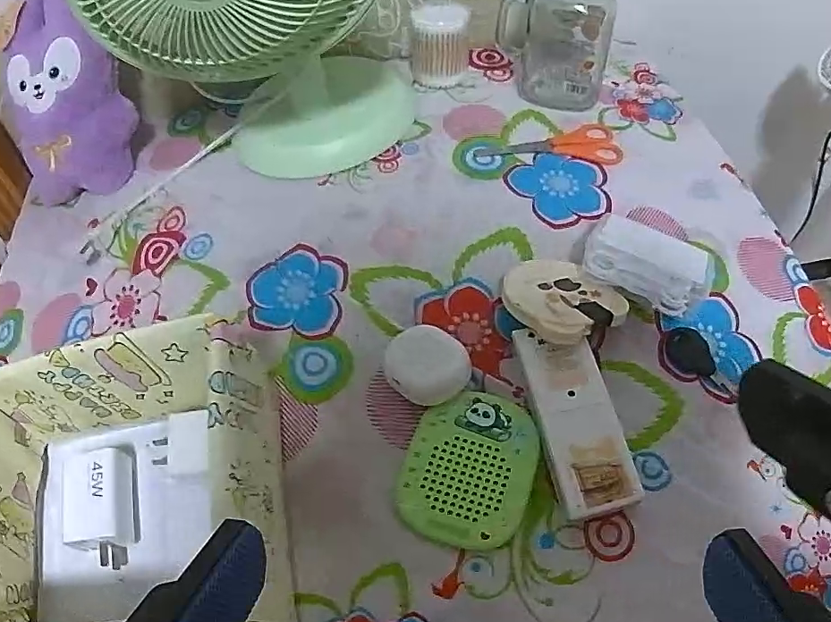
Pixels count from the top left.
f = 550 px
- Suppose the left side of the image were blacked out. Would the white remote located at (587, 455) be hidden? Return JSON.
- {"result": "no"}
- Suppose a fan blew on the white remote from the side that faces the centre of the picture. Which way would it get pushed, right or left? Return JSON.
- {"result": "right"}
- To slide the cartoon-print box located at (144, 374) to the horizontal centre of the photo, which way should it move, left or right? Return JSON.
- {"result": "right"}
